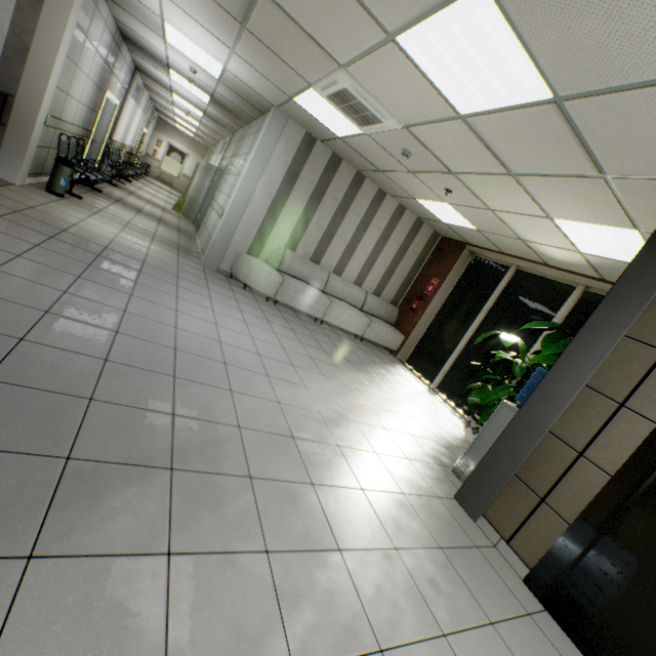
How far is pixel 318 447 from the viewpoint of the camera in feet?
9.49

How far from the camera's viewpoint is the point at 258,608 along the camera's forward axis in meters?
1.48

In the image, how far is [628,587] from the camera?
2.30 m

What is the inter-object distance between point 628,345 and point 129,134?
16091 millimetres

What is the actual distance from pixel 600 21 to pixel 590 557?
3526 mm

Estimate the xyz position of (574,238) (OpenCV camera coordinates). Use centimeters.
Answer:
(336, -122, 446)

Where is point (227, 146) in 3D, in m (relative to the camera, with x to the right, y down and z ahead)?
(-3.44, -6.21, 11.19)

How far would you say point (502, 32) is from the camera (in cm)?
215

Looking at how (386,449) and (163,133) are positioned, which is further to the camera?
(163,133)

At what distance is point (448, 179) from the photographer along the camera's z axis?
491cm

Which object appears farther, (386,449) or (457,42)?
(386,449)

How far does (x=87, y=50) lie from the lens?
18.9 ft

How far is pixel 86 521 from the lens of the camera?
143 cm

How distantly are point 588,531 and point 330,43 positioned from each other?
485 centimetres

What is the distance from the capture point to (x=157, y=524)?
1.58 meters

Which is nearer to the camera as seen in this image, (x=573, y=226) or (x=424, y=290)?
(x=573, y=226)

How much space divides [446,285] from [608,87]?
6007mm

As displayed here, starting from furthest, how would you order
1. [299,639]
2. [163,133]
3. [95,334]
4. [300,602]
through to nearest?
[163,133] > [95,334] > [300,602] > [299,639]

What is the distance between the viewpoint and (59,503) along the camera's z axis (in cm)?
144

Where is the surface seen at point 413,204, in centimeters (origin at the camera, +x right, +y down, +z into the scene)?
(188, -272, 722)

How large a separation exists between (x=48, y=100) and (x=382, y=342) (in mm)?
7570

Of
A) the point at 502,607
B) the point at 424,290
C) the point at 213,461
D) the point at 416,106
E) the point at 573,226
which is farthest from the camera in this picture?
the point at 424,290

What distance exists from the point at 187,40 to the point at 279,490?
681cm
